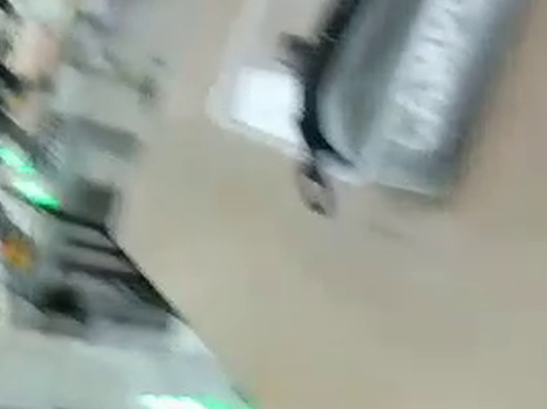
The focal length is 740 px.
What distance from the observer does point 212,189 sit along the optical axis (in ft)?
2.779

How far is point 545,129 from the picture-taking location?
0.422 metres

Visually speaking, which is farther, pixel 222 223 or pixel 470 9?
pixel 222 223

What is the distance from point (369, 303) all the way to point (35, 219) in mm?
1904

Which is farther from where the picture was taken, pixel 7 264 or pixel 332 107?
pixel 7 264

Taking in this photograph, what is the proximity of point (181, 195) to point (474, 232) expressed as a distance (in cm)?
53.2

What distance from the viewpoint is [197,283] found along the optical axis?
0.807m

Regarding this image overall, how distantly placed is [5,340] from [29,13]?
166.1cm

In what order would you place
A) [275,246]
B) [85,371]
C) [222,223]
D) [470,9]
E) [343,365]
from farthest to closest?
[85,371], [222,223], [275,246], [343,365], [470,9]

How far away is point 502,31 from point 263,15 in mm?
274

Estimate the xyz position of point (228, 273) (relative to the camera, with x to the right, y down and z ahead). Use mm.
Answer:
(-46, 69, 748)

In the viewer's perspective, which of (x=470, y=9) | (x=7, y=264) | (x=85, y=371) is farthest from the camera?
(x=7, y=264)

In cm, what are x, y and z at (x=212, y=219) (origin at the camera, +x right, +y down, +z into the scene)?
(-6.8, 1.6, 81.7)

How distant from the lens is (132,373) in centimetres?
96.5

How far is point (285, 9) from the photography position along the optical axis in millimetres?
690

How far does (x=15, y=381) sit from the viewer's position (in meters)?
0.859

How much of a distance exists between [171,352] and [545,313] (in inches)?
28.63

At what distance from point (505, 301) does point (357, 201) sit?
18.8cm

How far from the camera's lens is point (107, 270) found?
2.654 meters

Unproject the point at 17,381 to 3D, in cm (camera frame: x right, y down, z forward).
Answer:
(-31.9, 21.0, 85.9)

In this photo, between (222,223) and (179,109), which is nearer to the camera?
(222,223)

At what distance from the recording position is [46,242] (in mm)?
2259

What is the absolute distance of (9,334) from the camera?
873mm
